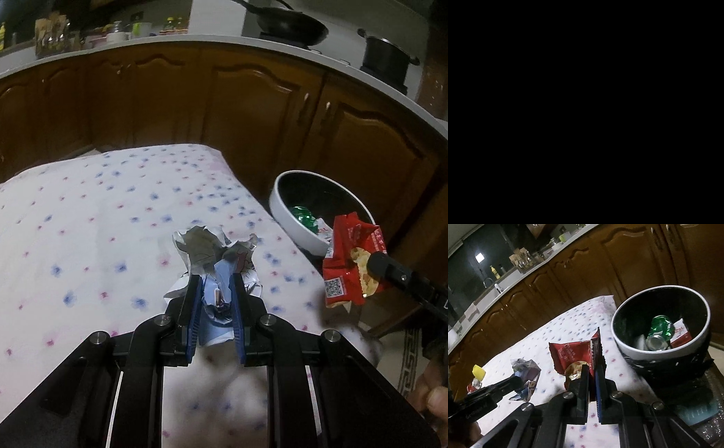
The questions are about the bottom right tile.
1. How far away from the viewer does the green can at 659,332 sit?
29.7 centimetres
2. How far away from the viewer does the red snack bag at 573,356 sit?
14.1 centimetres
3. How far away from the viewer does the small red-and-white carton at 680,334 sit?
24.0 centimetres
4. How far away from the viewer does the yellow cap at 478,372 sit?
51.8 centimetres
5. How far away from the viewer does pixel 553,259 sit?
123.8 centimetres
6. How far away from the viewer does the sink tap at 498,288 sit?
149.3 centimetres
